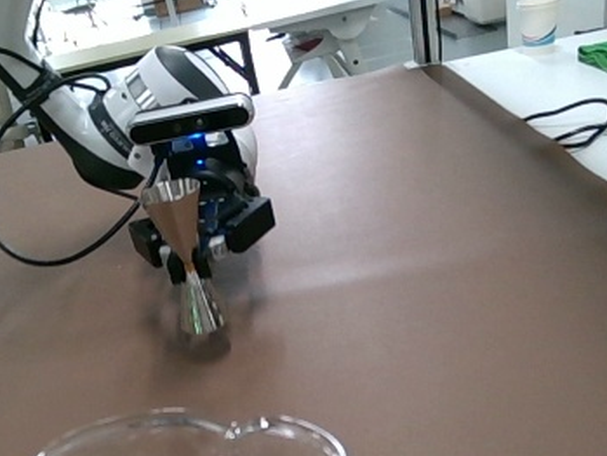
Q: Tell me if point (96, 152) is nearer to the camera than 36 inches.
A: Yes.
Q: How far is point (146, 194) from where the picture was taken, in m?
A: I'd estimate 0.512 meters.
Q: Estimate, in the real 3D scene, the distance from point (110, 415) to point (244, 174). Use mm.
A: Just about 225 millimeters.
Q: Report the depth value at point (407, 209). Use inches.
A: Close to 29.4 inches.
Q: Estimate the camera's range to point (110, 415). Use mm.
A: 502 millimeters.
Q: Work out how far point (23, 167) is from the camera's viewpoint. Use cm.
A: It's about 118.4 centimeters away.
